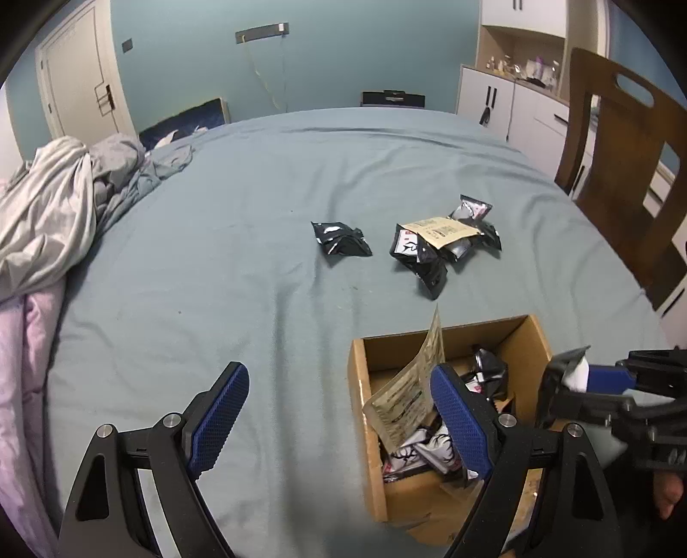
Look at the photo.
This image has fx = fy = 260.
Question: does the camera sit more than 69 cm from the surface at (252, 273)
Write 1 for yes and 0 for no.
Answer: 0

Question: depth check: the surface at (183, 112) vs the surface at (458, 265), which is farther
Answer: the surface at (183, 112)

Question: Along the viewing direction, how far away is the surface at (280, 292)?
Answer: 30.1 cm

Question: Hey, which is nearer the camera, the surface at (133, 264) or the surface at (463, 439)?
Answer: the surface at (463, 439)

